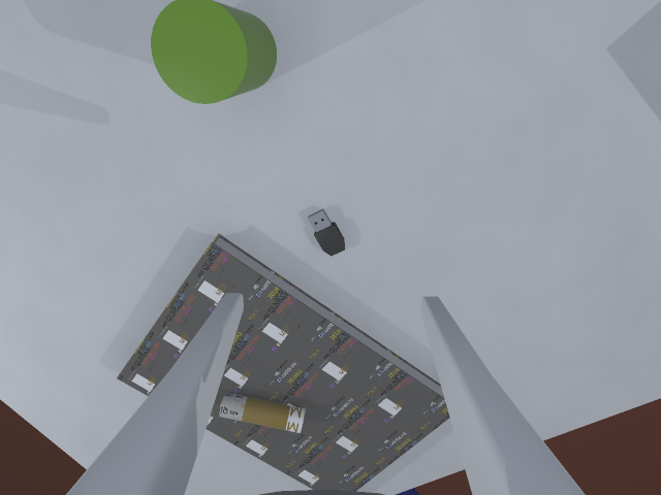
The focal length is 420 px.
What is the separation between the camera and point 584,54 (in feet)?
0.779

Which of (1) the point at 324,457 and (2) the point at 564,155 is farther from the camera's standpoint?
(1) the point at 324,457

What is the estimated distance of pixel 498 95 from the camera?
249 mm

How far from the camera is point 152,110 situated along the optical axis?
26.8cm

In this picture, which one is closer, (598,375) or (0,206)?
(0,206)

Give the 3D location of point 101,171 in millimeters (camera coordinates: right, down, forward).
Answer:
(-155, -52, 287)

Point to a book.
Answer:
[295,369]

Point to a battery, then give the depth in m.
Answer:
[261, 413], 0.328 m

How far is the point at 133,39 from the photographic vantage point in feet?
0.823

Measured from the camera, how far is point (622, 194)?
26.9 centimetres

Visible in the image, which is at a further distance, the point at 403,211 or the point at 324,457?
the point at 324,457

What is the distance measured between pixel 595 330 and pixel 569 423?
93 mm

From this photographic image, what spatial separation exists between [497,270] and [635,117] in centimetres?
12.2

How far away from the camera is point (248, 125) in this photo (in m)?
0.267

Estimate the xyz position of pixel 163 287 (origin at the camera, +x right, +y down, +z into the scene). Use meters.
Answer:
(-0.127, 0.030, 0.323)

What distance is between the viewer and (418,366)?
1.107 feet

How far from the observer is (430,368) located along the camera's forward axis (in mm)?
337

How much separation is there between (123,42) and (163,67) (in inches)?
3.50

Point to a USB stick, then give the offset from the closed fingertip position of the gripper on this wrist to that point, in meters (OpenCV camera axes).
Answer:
(326, 233), offset (-0.003, -0.030, 0.126)

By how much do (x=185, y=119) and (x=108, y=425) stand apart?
298mm

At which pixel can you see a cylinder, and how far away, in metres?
[211,51], 0.186 metres
